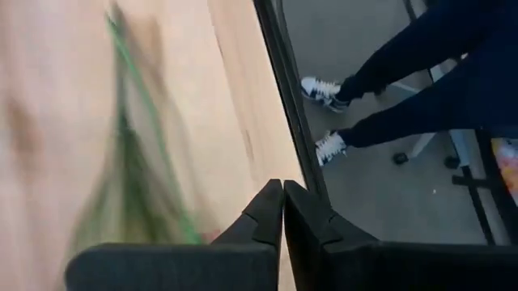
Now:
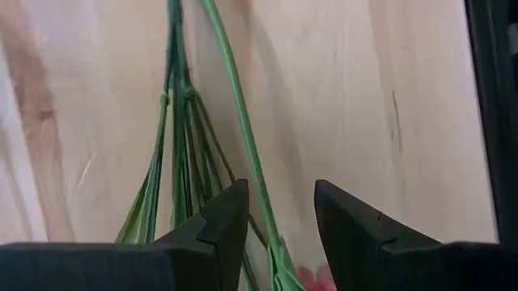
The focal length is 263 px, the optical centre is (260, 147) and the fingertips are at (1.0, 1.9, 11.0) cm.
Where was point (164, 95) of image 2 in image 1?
[116, 133]
